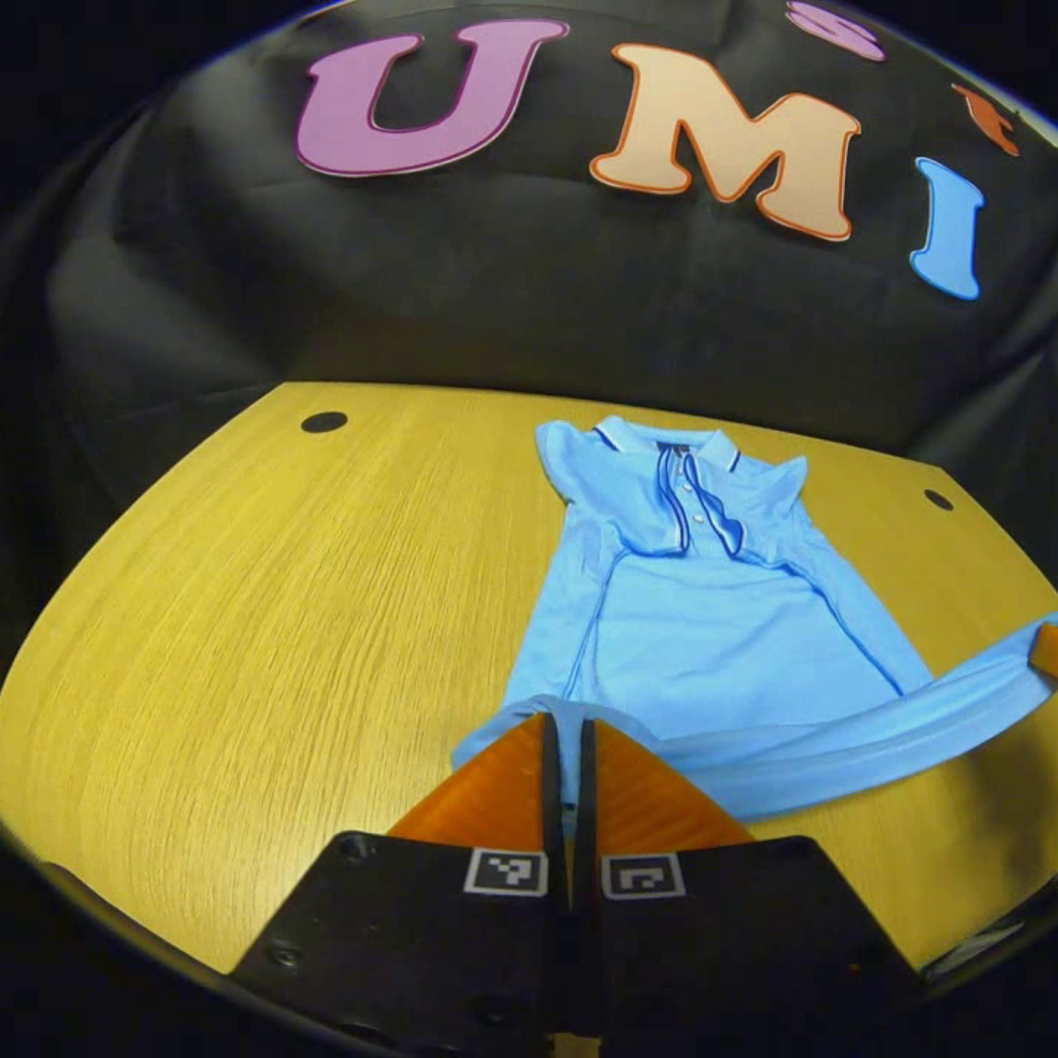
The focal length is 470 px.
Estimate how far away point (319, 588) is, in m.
0.27
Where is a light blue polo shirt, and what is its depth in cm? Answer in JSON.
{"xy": [719, 641], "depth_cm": 28.5}
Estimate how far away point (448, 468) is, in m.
0.42
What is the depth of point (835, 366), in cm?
53.1
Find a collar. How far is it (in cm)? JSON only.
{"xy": [634, 438], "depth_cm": 49.7}
